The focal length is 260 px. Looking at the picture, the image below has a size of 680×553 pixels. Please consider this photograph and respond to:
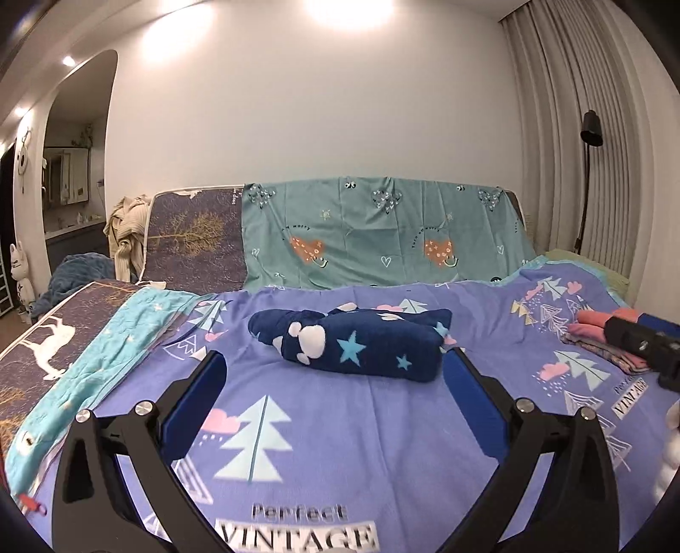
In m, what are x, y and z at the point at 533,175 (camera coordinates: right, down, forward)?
(1.249, -0.651, 1.231)

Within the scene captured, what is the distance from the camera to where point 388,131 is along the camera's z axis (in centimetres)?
118.0

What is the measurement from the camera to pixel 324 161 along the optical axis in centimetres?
119.2

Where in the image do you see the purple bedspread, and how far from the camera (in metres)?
(332, 430), 0.322 metres

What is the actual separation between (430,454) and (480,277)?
993 mm

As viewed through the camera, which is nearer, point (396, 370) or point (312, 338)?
point (396, 370)

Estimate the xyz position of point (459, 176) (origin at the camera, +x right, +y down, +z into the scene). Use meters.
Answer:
(0.664, -0.552, 1.250)

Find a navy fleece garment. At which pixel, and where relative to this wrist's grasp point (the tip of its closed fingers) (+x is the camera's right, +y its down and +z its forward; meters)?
(353, 343), offset (0.028, 0.078, 0.316)

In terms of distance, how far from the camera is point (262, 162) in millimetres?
1175

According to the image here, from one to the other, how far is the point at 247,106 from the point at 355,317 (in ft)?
4.129

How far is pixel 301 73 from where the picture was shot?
3.536 feet

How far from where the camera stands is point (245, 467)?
0.250 meters

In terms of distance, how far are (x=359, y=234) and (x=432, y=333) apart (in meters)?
0.744

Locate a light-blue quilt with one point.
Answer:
(98,362)

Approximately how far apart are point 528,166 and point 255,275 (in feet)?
5.713

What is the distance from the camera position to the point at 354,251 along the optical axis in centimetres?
110.9

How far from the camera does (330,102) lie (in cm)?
113.0

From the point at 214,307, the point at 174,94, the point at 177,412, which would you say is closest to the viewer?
the point at 177,412

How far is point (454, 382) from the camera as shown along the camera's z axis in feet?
0.339

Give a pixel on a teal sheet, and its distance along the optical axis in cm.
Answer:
(383, 238), 111.6 cm

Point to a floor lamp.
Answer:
[589,127]

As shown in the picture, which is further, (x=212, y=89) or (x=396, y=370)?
(x=212, y=89)
